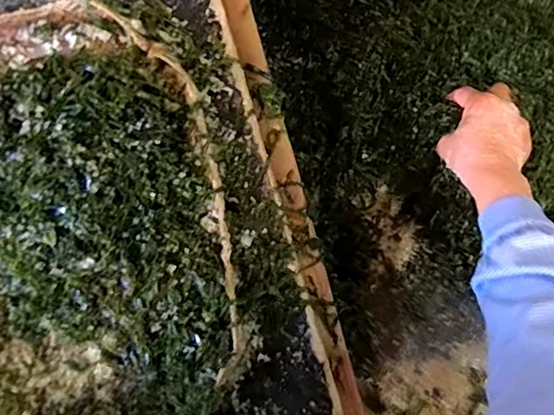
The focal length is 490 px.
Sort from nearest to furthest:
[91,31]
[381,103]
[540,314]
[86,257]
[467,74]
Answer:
[540,314] → [86,257] → [91,31] → [467,74] → [381,103]

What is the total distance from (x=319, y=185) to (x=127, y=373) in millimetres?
296

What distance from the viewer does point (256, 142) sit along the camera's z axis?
424 millimetres

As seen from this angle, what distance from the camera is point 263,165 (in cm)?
42.2

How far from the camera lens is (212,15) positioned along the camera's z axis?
431mm

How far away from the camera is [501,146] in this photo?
410 millimetres

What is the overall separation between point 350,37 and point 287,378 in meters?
0.437

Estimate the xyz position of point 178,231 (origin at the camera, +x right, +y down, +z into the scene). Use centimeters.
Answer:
(-7.7, 1.9, 40.5)

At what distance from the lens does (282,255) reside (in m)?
0.414

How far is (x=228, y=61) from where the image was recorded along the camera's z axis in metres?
0.428

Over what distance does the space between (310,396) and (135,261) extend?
18.2cm

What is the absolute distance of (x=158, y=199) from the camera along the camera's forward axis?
0.396m

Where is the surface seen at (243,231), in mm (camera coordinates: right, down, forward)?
(-26, 20, 417)

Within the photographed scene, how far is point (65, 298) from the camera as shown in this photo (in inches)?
15.99

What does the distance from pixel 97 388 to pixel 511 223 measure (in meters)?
0.356

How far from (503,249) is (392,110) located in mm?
253

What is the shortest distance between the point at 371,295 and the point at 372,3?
14.53 inches

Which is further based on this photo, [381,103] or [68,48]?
[381,103]

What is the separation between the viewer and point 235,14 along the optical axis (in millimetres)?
456

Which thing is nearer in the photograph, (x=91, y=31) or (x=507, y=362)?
(x=507, y=362)

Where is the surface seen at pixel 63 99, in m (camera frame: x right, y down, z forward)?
(-0.161, -0.083, 0.400)

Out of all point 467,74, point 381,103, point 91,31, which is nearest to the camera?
point 91,31

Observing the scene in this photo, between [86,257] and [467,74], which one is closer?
[86,257]
